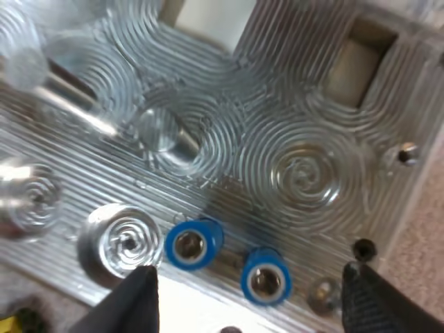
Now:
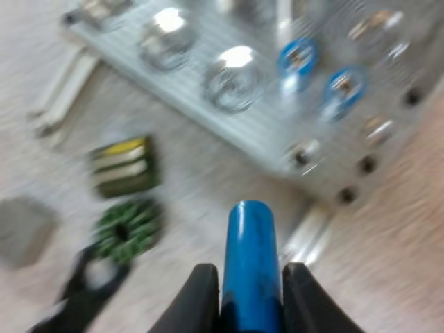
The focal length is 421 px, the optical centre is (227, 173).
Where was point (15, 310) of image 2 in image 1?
out of view
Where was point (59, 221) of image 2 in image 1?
out of view
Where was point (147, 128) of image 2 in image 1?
[29, 289]
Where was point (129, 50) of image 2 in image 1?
out of view
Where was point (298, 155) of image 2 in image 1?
out of view
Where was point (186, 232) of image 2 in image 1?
out of view
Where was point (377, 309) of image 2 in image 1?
out of view
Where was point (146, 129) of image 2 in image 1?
[28, 290]
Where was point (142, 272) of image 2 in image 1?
out of view
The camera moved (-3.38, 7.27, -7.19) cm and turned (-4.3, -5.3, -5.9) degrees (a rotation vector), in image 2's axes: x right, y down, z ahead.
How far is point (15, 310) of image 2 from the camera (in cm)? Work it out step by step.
In image 1: out of view, so can't triangulate
Estimated depth: about 34.6 cm
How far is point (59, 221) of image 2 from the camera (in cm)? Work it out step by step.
In image 1: out of view, so can't triangulate
Estimated depth: about 34.2 cm
